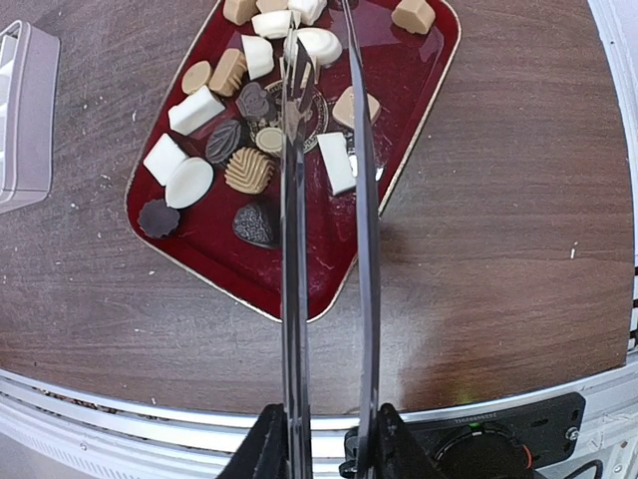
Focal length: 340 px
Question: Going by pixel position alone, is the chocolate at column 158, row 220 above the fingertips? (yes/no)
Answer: Yes

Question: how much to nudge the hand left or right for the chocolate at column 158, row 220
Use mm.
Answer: left 115

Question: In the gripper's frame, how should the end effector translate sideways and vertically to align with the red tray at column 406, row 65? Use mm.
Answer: right 53 / up 111

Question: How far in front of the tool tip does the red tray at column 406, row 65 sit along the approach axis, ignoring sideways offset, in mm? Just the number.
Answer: 169

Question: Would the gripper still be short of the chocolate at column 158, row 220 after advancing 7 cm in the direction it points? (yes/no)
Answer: Yes

